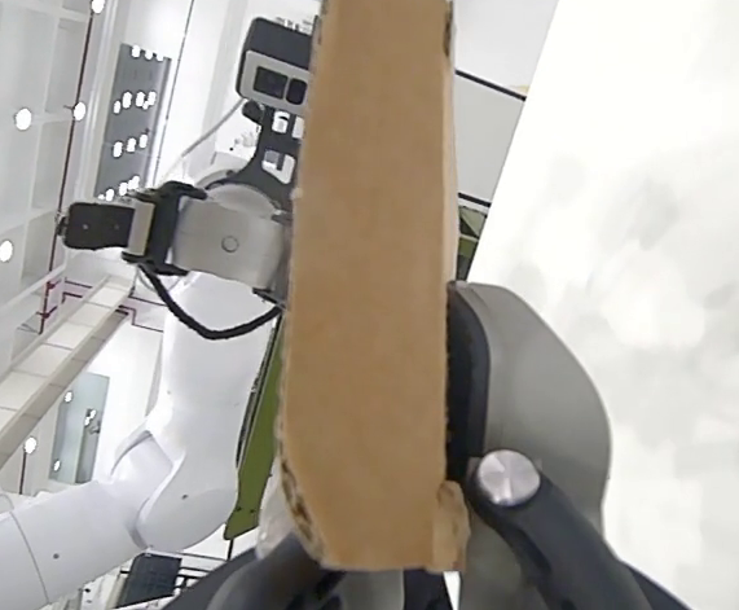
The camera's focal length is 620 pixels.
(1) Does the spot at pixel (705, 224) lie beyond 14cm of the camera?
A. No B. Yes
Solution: B.
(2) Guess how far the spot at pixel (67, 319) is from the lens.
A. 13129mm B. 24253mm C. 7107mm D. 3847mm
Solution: C.
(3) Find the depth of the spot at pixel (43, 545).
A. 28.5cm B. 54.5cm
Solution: B.
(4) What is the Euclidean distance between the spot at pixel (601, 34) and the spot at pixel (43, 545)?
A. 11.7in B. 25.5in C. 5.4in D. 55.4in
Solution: B.
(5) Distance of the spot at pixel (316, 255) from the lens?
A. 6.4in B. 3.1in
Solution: B.
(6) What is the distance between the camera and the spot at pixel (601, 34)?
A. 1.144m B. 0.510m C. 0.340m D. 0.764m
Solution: B.
